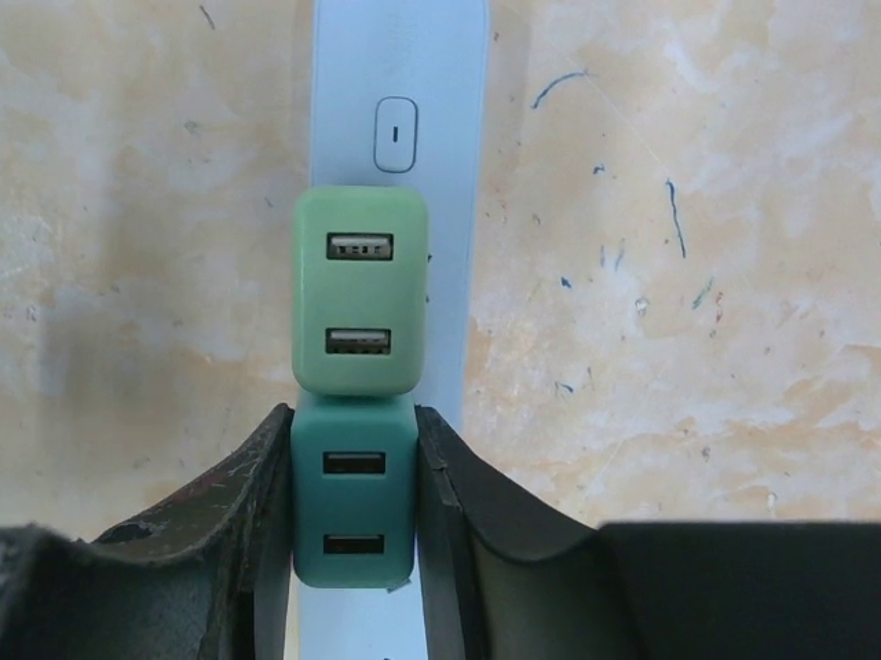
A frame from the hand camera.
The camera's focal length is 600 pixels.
If a scanner read this picture from top to bottom, which of the teal two-port plug at pixel (353, 502) or the light blue power strip at pixel (395, 83) would get scanned last?
the teal two-port plug
Suppose the image is a map with north at the top. Is the light green plug at pixel (359, 292) north of the teal two-port plug at pixel (353, 502)?
yes
